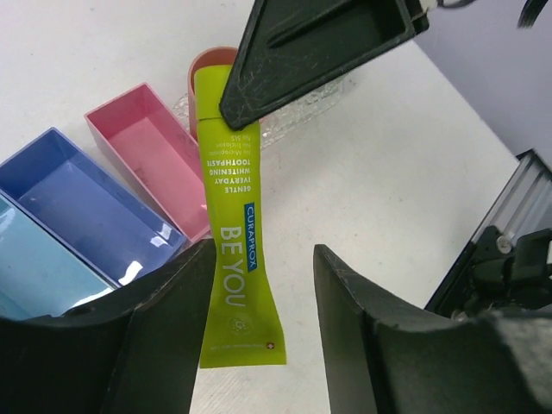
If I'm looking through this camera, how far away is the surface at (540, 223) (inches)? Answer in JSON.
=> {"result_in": 24.0}
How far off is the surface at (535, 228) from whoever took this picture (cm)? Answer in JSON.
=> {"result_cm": 60.4}
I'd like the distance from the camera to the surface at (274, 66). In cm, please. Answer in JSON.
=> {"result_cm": 13.5}
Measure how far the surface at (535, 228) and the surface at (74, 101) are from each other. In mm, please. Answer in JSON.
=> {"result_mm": 754}
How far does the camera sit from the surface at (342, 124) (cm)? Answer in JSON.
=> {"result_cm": 52.0}
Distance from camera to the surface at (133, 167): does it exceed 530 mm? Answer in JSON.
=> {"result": false}
